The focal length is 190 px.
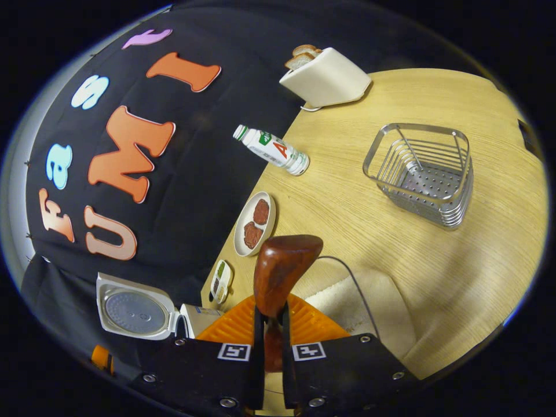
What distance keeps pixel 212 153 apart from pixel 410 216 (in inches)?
25.32

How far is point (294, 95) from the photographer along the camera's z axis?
2.061ft

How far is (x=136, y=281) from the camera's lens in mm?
646

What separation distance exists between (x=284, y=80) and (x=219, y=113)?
296 mm

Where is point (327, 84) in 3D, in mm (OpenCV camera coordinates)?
(117, -320, 322)

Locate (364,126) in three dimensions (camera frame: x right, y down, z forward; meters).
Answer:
(0.183, -0.196, 0.326)

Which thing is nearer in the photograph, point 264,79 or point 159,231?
point 264,79

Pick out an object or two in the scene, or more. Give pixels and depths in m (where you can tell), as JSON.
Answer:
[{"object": "open rice cooker", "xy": [152, 310], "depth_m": 0.340}, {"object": "clear rice container", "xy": [361, 300]}, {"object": "meat plate", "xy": [255, 223], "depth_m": 0.545}, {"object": "condiment dish", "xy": [220, 280], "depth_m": 0.610}, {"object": "bottle", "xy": [273, 150], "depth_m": 0.389}, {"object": "wire chopstick holder", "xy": [421, 173]}]

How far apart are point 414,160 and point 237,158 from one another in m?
0.598

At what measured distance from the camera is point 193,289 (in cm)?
81.9

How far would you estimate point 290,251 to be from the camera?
0.083 m

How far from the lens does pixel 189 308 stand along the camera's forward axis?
1.090 ft

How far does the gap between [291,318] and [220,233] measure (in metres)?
0.730

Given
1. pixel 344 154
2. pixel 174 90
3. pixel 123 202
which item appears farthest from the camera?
pixel 123 202

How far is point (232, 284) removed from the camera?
1.818ft

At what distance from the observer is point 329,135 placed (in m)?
0.416

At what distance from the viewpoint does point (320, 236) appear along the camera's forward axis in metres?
0.332

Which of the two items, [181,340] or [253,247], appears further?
[253,247]
